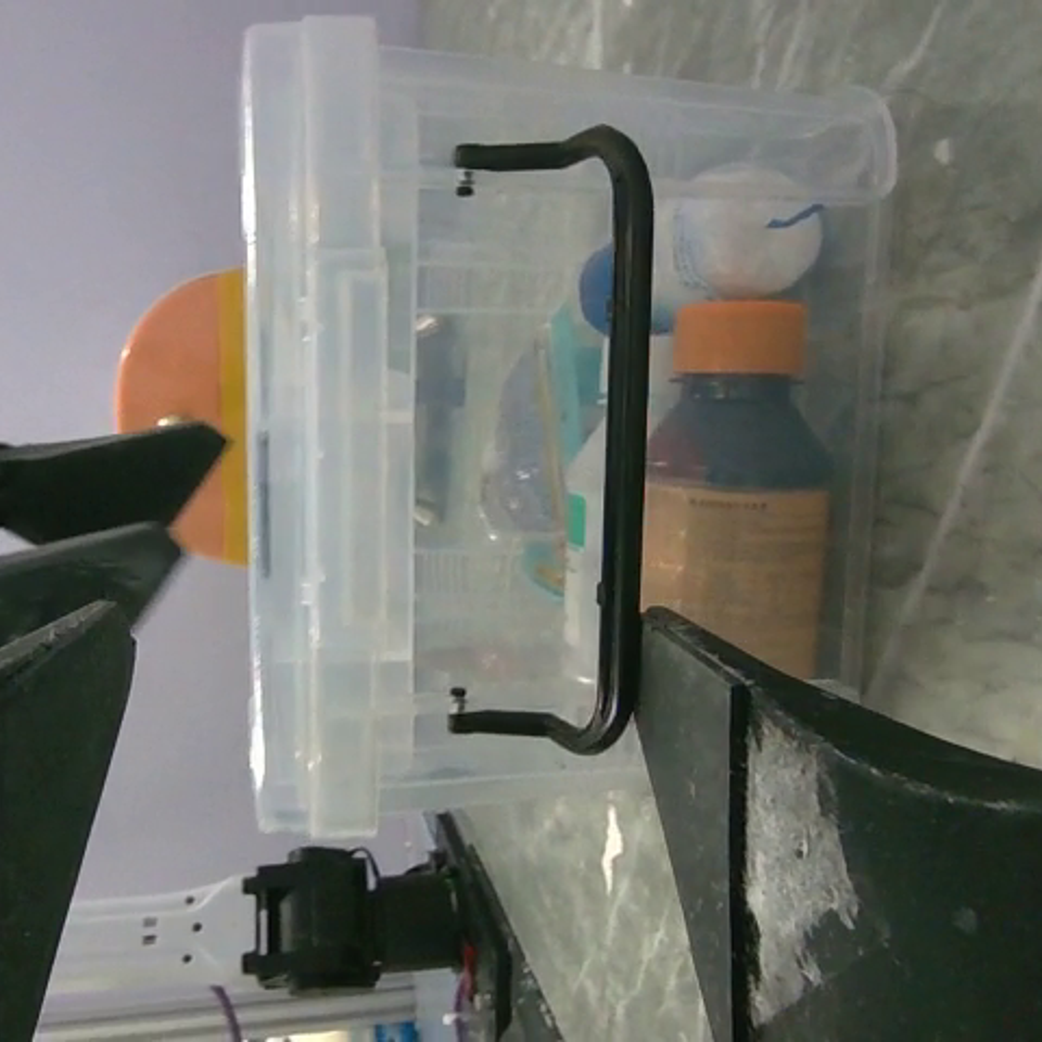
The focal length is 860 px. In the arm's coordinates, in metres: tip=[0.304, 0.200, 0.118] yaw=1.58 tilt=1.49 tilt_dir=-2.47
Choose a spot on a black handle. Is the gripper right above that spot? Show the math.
Black handle: pixel (624, 407)
Where the gripper would land: (961, 606)
Offset right in the image ≈ 0.024 m, ignoring height (the point only appears left of the landing spot because of the viewpoint)
Offset up in the image ≈ 0.033 m
Image right, in the arm's axes = (cos(yaw), sin(yaw)) = (cos(1.58), sin(1.58)) = (-0.009, 1.000)
Image up, in the arm's axes = (-sin(yaw), cos(yaw)) = (-1.000, -0.009)
Move = offset right × image right + offset up × image up = 0.024 × (-0.009, 1.000) + 0.033 × (-1.000, -0.009) = (-0.033, 0.024) m
New position = tip + move = (0.304, 0.200) + (-0.033, 0.024) = (0.271, 0.224) m
Length of the move = √((-0.033)² + 0.024²) = 0.041 m
Lined up (within 0.02 m)? 0.041 ≥ 0.02, so no
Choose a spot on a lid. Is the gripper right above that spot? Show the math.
Lid: pixel (734, 337)
Where the gripper would land: (961, 606)
Offset right in the image ≈ -0.029 m
Offset up in the image ≈ 0.057 m
Image right, in the arm's axes = (cos(yaw), sin(yaw)) = (cos(1.58), sin(1.58)) = (-0.009, 1.000)
Image up, in the arm's axes = (-sin(yaw), cos(yaw)) = (-1.000, -0.009)
Move = offset right × image right + offset up × image up = -0.029 × (-0.009, 1.000) + 0.057 × (-1.000, -0.009) = (-0.057, -0.030) m
New position = tip + move = (0.304, 0.200) + (-0.057, -0.030) = (0.247, 0.170) m
Length of the move = √((-0.057)² + (-0.030)²) = 0.064 m
Lined up (within 0.02 m)? 0.064 ≥ 0.02, so no
